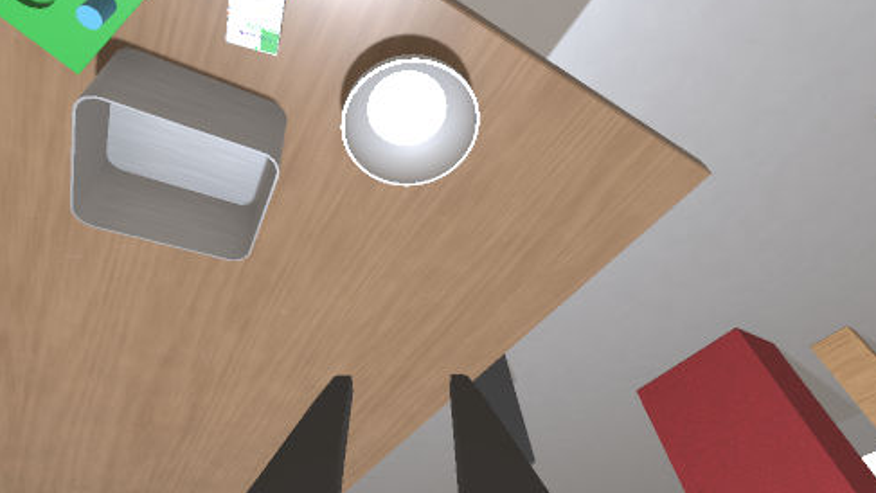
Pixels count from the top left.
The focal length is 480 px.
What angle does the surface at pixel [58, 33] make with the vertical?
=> 90°
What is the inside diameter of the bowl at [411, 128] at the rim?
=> 11.5 cm
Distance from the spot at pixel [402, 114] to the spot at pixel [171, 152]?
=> 21.9 cm
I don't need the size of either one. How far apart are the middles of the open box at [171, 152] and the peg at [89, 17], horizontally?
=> 12.3 cm
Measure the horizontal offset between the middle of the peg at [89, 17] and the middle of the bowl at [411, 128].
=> 24.0 cm
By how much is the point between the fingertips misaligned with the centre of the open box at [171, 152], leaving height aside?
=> 19.8 cm
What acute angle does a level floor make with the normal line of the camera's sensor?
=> 46°
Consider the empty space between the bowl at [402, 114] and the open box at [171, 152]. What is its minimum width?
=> 5.1 cm
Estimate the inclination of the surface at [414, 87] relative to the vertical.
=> 90°
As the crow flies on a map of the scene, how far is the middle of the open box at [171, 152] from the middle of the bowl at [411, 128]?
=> 19.8 cm
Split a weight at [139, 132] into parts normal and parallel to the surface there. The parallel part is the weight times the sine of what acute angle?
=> 0°
